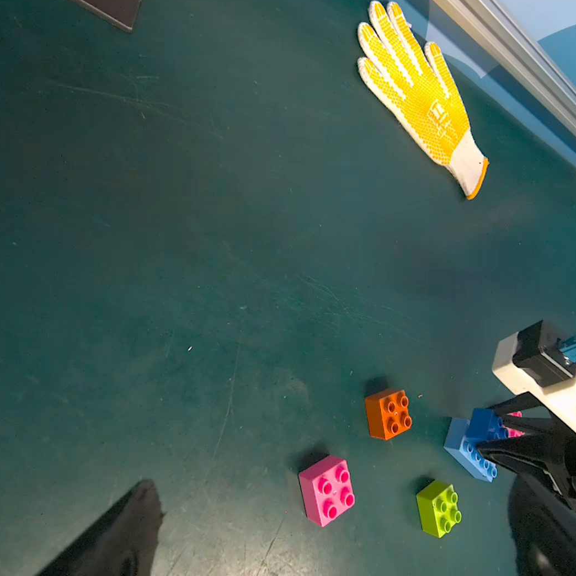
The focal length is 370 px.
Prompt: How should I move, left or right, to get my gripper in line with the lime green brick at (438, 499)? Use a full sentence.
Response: To center on the lime green brick at (438, 499), the arm must translate right.

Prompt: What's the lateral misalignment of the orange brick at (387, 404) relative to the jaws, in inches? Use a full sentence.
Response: The left-right offset of the orange brick at (387, 404) with respect to the end effector is 1.6 inches to the right.

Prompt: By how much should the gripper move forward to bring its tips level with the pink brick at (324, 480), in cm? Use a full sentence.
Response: The fingertips would come level with the pink brick at (324, 480) after a forward move of 10.2 centimeters.

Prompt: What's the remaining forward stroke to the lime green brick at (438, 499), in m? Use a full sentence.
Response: The forward offset of the lime green brick at (438, 499) from the gripper's fingertips along the gripper's axis is 0.143 meters.

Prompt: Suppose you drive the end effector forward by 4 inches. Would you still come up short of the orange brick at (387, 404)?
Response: yes

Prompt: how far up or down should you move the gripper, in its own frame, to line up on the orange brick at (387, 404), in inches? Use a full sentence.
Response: The TCP, moving up or down in the gripper's frame to center on the orange brick at (387, 404), needs to go 5.7 inches down.

